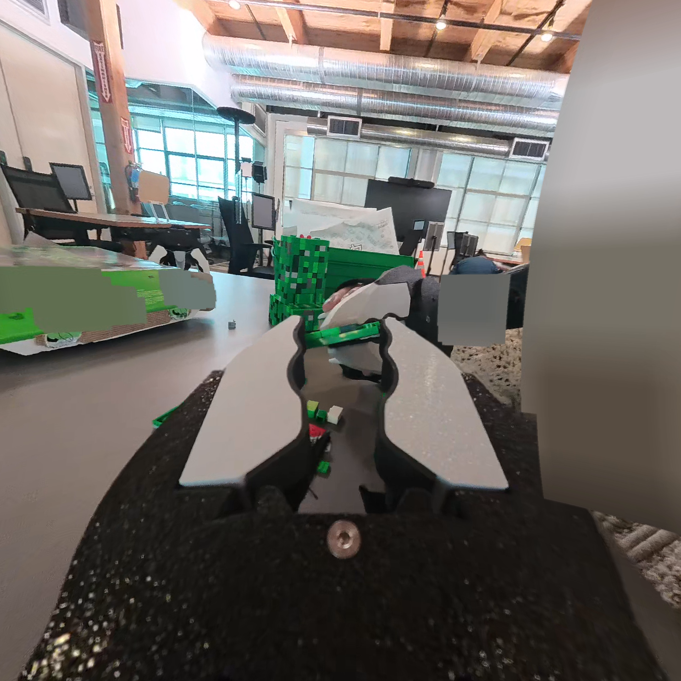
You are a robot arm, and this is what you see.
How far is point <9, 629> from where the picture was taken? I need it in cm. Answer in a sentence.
The depth of point <9, 629> is 11.3 centimetres.
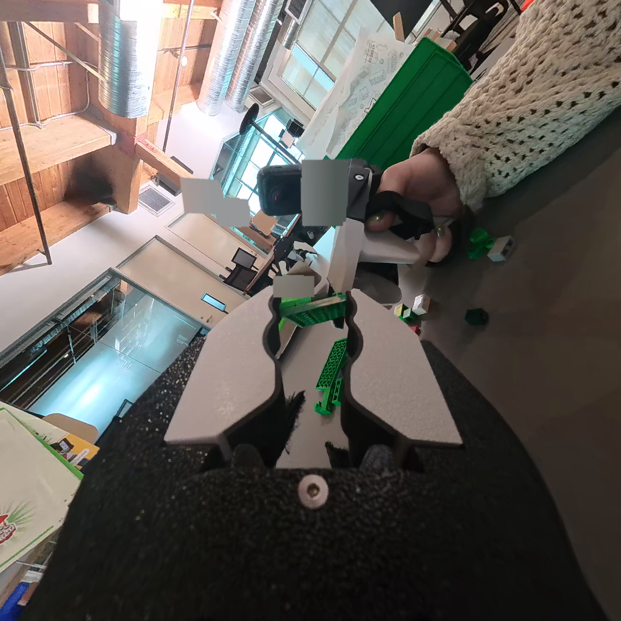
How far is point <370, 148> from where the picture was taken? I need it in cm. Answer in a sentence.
The depth of point <370, 148> is 46.6 centimetres.
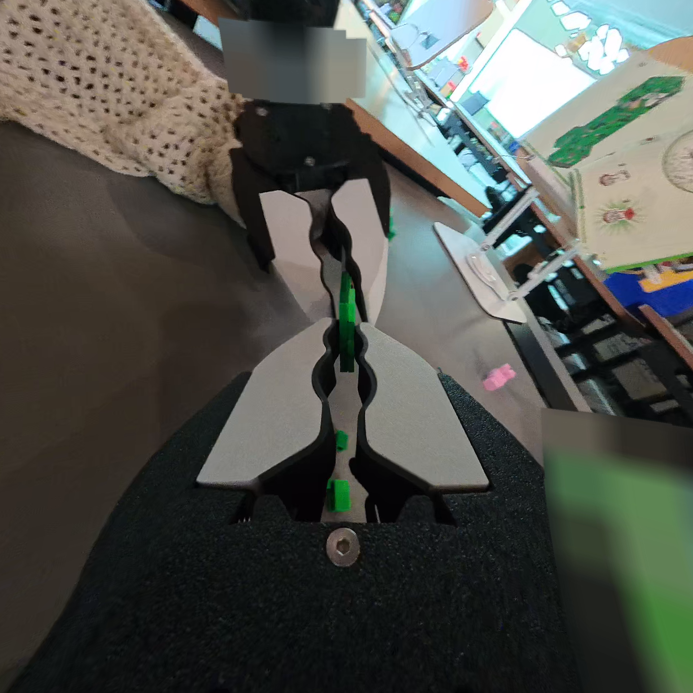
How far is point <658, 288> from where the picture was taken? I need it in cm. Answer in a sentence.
The depth of point <658, 288> is 33.4 centimetres.
